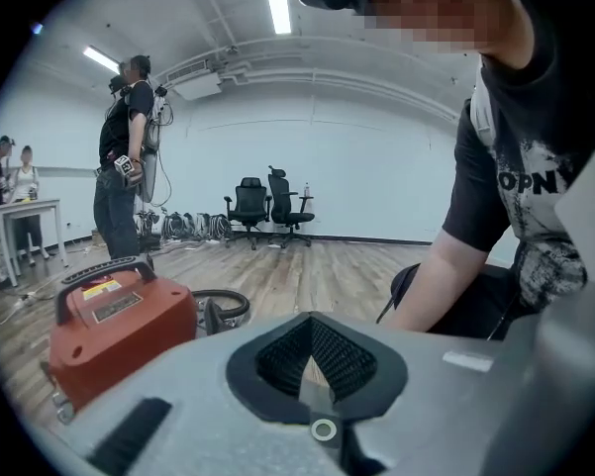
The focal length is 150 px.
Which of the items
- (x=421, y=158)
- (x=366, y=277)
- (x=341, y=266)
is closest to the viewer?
(x=366, y=277)

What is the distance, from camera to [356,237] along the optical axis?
2573 millimetres

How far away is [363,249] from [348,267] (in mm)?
834

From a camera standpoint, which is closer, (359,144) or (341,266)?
(341,266)

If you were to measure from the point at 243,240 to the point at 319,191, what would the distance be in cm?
151.2

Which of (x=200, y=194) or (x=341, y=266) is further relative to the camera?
(x=200, y=194)

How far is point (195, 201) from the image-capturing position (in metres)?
2.66

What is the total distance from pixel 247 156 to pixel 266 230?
4.560ft

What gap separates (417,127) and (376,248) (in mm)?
2725

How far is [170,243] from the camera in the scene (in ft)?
6.42

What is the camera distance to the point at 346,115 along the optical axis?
2227mm

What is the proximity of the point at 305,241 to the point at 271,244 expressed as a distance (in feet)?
1.86

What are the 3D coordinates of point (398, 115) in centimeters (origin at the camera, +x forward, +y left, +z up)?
(210.9, -195.8, 247.2)

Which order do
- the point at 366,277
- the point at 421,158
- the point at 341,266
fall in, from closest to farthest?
the point at 366,277 < the point at 341,266 < the point at 421,158

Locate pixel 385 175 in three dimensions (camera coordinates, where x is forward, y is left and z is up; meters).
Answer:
(2.348, -1.581, 1.146)

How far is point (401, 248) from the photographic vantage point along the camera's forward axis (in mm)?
2192

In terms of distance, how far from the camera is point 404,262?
60.23 inches

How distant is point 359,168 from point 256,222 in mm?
1963

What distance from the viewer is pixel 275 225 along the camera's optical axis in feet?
8.91

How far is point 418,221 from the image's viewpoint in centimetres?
241.9

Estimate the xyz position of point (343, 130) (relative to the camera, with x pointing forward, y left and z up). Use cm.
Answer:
(228.1, -79.0, 194.5)

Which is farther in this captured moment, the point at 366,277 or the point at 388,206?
the point at 388,206

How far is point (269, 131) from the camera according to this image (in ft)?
7.80
